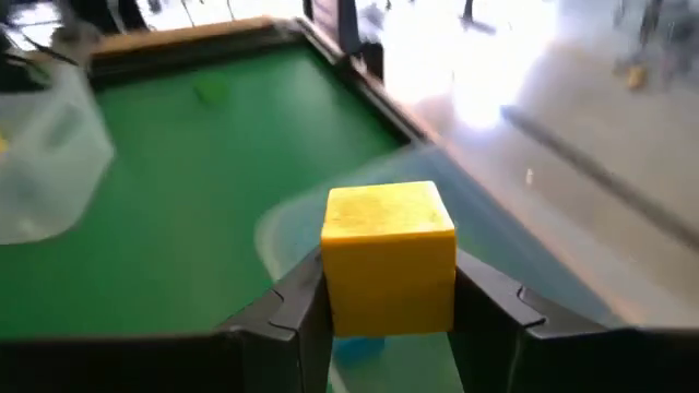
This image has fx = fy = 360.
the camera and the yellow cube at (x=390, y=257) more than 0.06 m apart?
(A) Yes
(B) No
A
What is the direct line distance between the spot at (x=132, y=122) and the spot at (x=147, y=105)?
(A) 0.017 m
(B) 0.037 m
B
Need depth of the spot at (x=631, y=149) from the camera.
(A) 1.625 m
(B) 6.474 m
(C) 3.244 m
A
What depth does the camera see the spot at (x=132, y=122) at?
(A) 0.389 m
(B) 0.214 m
A
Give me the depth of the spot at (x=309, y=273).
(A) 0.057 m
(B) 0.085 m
B
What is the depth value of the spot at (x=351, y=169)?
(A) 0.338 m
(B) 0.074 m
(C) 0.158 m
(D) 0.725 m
A
